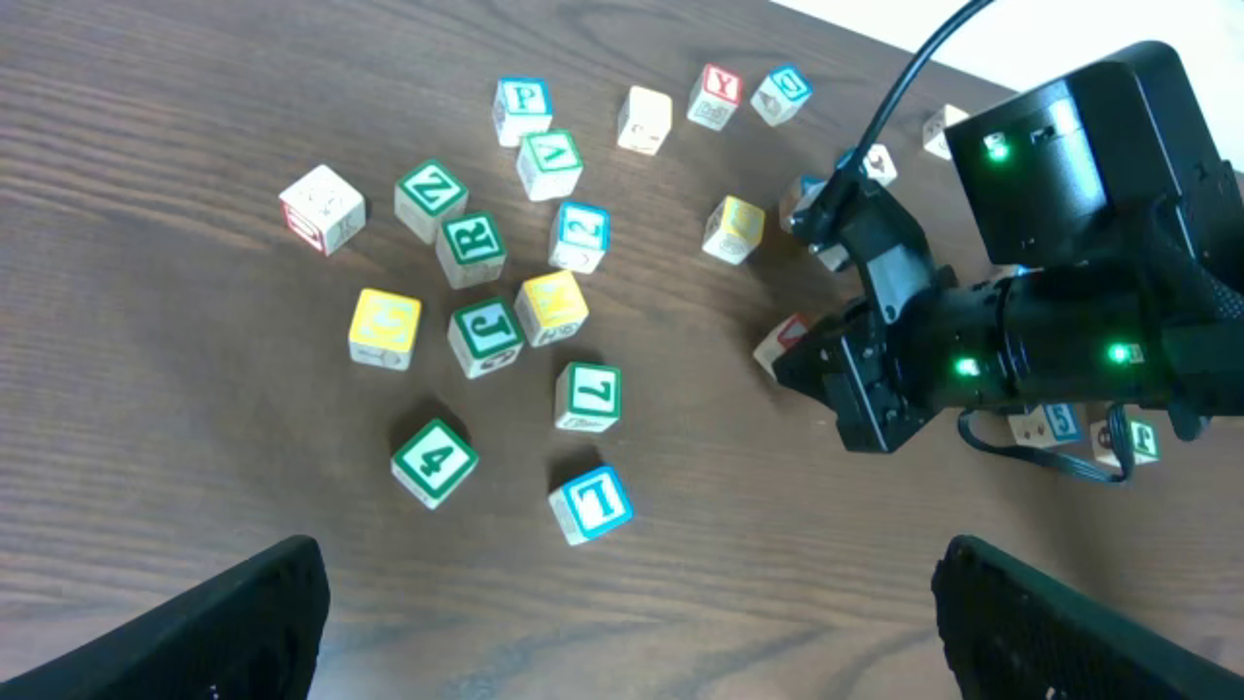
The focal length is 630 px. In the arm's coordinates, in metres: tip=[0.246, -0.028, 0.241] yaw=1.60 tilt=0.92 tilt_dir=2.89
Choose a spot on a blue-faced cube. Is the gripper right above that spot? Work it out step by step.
Blue-faced cube: at (580, 224)
Going straight down, the gripper lands at: (448, 612)
Error right in the picture: about 0.048 m
Error up in the picture: about 0.218 m
Picture right, in the arm's axes = (cos(yaw), sin(yaw)) = (cos(1.60), sin(1.60)) = (-0.029, 1.000)
Picture up, in the arm's axes = (-sin(yaw), cos(yaw)) = (-1.000, -0.029)
Move = error right * picture right + error up * picture up = 0.048 * (-0.029, 1.000) + 0.218 * (-1.000, -0.029) = (-0.219, 0.042) m
Goal = tip + move = (0.246, -0.028) + (-0.219, 0.042) = (0.027, 0.014) m
Distance to move = sqrt((-0.219)^2 + 0.042^2) = 0.223 m
Lined up (within 0.02 m)? 0.223 >= 0.02, so no
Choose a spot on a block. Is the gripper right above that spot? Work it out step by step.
Block: at (321, 203)
Going straight down, the gripper lands at: (448, 612)
Error right in the picture: about -0.093 m
Error up in the picture: about 0.199 m
Picture right, in the arm's axes = (cos(yaw), sin(yaw)) = (cos(1.60), sin(1.60)) = (-0.029, 1.000)
Picture up, in the arm's axes = (-sin(yaw), cos(yaw)) = (-1.000, -0.029)
Move = error right * picture right + error up * picture up = -0.093 * (-0.029, 1.000) + 0.199 * (-1.000, -0.029) = (-0.196, -0.099) m
Goal = tip + move = (0.246, -0.028) + (-0.196, -0.099) = (0.050, -0.127) m
Distance to move = sqrt((-0.196)^2 + (-0.099)^2) = 0.220 m
Lined up (within 0.02 m)? 0.220 >= 0.02, so no
